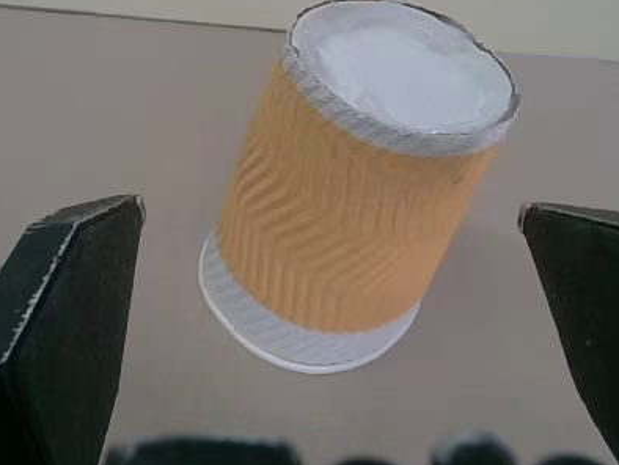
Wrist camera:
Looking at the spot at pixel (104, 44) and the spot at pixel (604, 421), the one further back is the spot at pixel (104, 44).
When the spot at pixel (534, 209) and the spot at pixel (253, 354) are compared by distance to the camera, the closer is the spot at pixel (534, 209).
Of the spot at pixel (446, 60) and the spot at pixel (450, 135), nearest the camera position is the spot at pixel (450, 135).
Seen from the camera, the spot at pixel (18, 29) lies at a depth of 10 inches.
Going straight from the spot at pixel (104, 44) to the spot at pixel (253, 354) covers 6 inches.
